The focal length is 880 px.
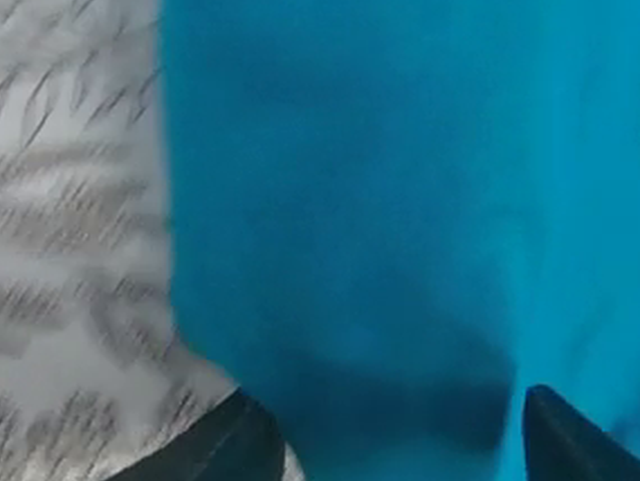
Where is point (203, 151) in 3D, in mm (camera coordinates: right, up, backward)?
(-16, 12, -127)

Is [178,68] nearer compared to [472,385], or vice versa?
[178,68]

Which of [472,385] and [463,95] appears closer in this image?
[463,95]

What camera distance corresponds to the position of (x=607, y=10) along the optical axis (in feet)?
0.422

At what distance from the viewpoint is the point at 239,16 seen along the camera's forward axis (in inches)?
4.64

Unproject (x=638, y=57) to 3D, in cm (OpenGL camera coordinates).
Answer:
(4.9, 2.8, -13.4)

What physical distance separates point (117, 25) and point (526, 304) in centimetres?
7.5

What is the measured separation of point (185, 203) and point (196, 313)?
0.74 inches

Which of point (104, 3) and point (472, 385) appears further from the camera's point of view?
point (472, 385)

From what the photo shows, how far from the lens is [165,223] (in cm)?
13.4

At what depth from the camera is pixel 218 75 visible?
0.400 feet

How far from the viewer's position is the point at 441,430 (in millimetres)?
151

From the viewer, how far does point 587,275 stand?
14.8cm

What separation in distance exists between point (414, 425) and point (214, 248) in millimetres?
47

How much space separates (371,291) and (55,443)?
5.8cm

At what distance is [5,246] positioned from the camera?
0.428ft

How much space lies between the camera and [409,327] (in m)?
0.140

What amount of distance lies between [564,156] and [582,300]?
0.093ft

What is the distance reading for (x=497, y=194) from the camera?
5.22 inches

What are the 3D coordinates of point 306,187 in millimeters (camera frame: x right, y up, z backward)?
(-2, 7, -129)

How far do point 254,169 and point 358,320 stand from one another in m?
0.029
